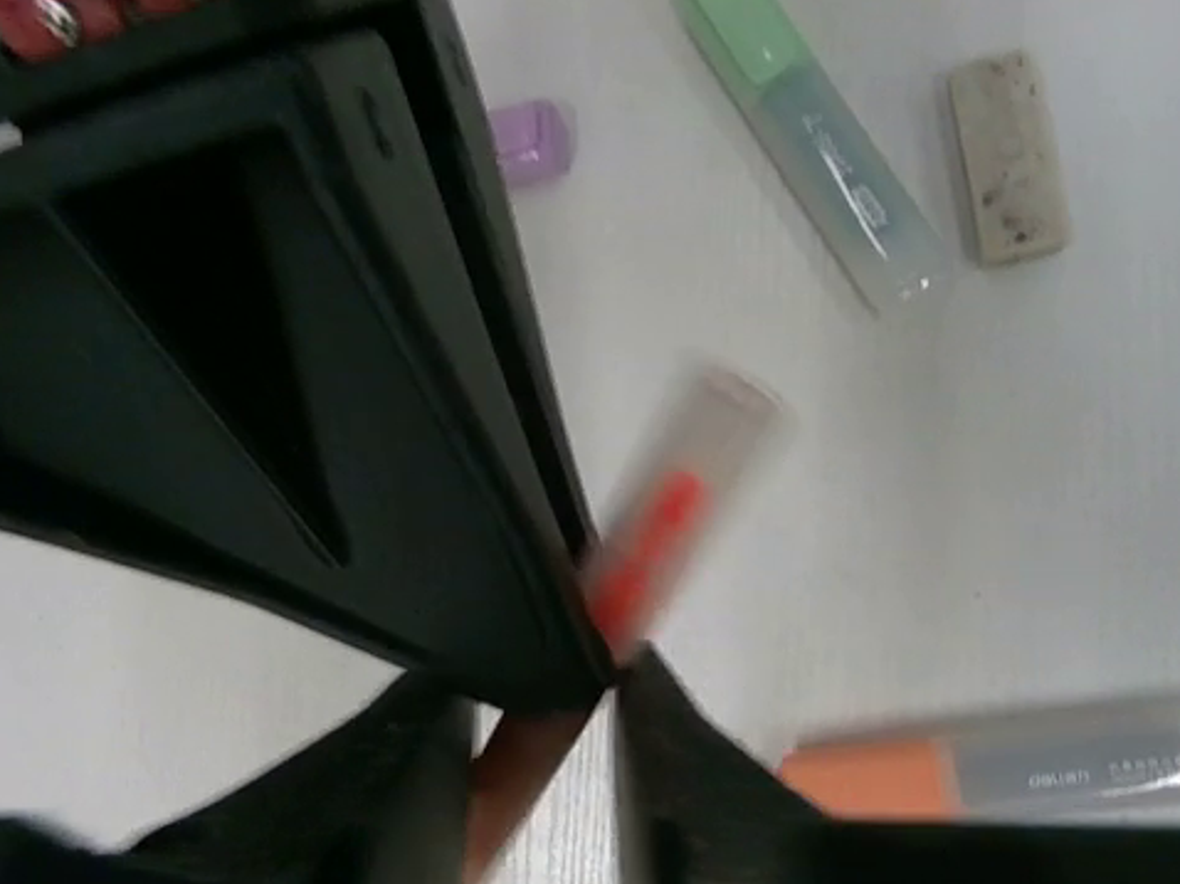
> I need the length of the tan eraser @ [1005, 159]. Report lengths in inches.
I'd put the tan eraser @ [1005, 159] at 2.2 in.
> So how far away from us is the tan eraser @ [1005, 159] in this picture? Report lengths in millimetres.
250 mm or so.
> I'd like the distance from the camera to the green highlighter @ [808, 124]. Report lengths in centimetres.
The green highlighter @ [808, 124] sits about 26.3 cm away.
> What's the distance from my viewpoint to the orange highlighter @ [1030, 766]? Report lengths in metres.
The orange highlighter @ [1030, 766] sits about 0.240 m away.
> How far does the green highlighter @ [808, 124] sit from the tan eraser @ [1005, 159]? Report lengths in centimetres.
Somewhere around 5.2 cm.
